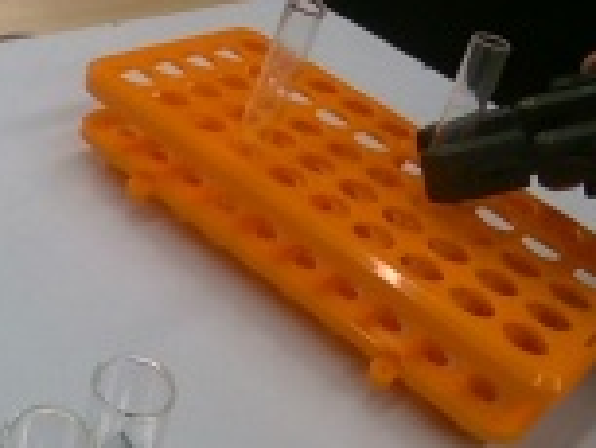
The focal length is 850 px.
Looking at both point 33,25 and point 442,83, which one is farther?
point 442,83

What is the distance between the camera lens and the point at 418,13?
51.90 inches

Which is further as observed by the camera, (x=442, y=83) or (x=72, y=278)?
(x=442, y=83)

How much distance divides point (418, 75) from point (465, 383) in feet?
1.101

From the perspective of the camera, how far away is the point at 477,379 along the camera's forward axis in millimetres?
328

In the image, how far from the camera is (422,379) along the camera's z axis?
1.058 ft

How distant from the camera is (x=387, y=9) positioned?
1.354 m

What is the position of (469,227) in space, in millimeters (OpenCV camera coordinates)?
(69, 3, 366)

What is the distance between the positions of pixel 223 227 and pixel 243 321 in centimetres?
4.2

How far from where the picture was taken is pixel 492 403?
1.056ft

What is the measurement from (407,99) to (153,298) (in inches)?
11.50

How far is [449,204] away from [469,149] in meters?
0.028

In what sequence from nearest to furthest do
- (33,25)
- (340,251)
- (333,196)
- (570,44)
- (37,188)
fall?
(340,251) < (333,196) < (37,188) < (33,25) < (570,44)

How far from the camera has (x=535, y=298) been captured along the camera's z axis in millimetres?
336

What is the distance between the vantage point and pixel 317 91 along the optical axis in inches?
17.15

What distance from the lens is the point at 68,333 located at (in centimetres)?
30.8

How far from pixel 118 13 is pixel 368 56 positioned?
180 millimetres

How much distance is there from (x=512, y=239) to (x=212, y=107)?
0.142m

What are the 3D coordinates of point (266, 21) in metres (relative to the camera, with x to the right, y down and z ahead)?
(-0.025, -0.145, 0.630)

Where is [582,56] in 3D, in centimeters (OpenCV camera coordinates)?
(35.8, -21.2, 117.1)

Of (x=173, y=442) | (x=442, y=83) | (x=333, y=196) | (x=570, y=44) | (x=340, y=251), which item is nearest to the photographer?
(x=173, y=442)

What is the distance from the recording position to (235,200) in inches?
13.74
